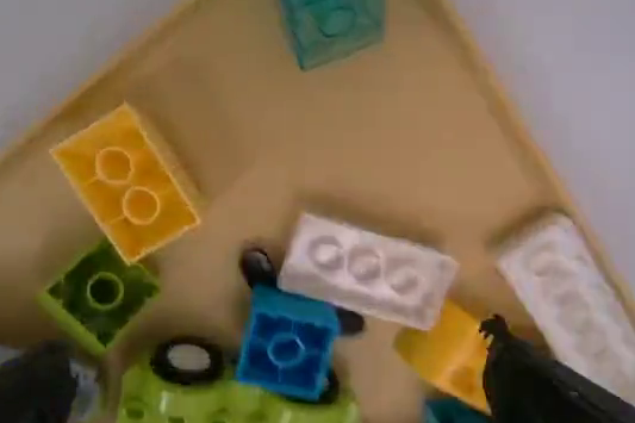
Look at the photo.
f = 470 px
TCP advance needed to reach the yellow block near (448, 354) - 70 millimetres
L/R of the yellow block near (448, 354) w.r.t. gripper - right
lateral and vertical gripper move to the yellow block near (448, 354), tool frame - 69 millimetres to the right; 70 millimetres down
